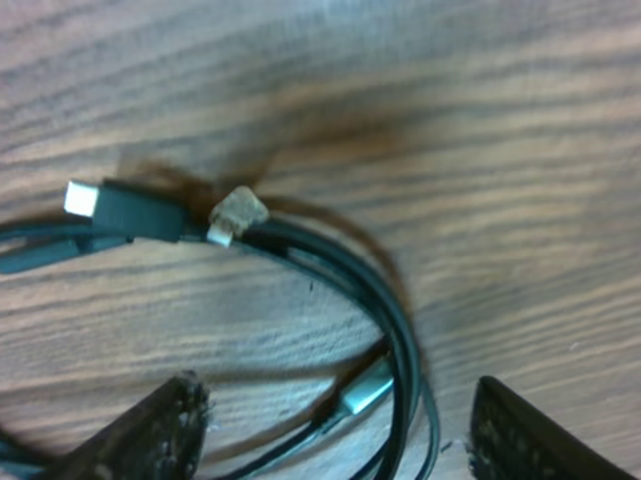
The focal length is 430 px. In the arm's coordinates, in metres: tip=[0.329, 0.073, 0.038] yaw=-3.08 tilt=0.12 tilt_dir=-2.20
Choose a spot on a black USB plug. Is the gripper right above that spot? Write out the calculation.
Black USB plug: at (138, 214)
Going straight down, the gripper lands at: (335, 301)
Offset right in the image ~ -0.054 m
Offset up in the image ~ 0.030 m
Image right, in the arm's axes = (cos(yaw), sin(yaw)) = (cos(-3.08), sin(-3.08)) = (-0.998, -0.062)
Image up, in the arm's axes = (-sin(yaw), cos(yaw)) = (0.062, -0.998)
Move = offset right * image right + offset up * image up = -0.054 * (-0.998, -0.062) + 0.030 * (0.062, -0.998) = (0.056, -0.027) m
Goal = tip + move = (0.329, 0.073) + (0.056, -0.027) = (0.385, 0.046) m
Distance to move = sqrt(0.056**2 + (-0.027)**2) = 0.062 m
Lined up (within 0.02 m)? 0.062 >= 0.02, so no
